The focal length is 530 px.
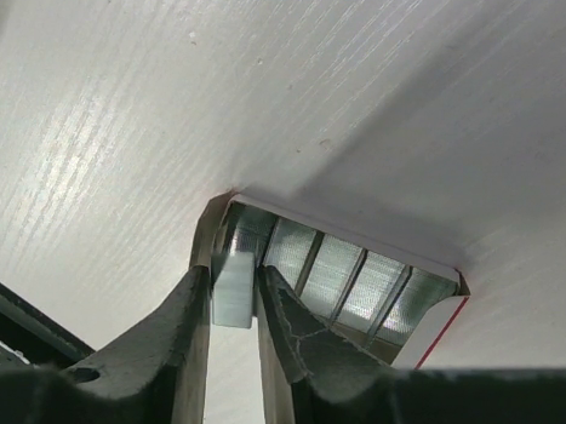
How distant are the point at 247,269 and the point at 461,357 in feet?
0.245

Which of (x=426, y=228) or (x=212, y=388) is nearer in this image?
(x=426, y=228)

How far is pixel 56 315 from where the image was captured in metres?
0.217

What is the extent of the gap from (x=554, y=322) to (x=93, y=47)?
14.7 cm

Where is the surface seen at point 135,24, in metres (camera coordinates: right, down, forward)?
(-0.038, -0.048, 0.130)

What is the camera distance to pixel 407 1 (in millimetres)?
113

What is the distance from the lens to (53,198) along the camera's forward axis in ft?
0.576

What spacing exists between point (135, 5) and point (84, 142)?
0.049 metres

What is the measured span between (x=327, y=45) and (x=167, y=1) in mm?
40

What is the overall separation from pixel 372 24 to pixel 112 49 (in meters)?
0.068

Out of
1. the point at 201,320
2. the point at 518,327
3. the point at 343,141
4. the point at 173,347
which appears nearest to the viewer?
the point at 173,347

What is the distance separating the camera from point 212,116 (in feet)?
0.461

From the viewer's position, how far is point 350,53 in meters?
0.122

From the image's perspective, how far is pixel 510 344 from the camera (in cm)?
16.0

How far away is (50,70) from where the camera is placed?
0.476ft

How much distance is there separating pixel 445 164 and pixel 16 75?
0.123 m

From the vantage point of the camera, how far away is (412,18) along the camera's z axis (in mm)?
115

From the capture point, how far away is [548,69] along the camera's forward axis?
0.374 ft

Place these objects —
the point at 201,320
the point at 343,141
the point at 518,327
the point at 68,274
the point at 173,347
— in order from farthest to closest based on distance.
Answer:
the point at 68,274 > the point at 518,327 > the point at 343,141 > the point at 201,320 > the point at 173,347

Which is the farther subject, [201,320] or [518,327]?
[518,327]

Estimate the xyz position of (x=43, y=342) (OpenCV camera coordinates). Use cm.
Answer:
(-11.5, 6.3, 24.1)

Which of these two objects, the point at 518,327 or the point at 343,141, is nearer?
the point at 343,141

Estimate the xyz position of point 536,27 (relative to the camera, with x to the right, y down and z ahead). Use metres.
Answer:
(0.051, -0.037, 0.110)
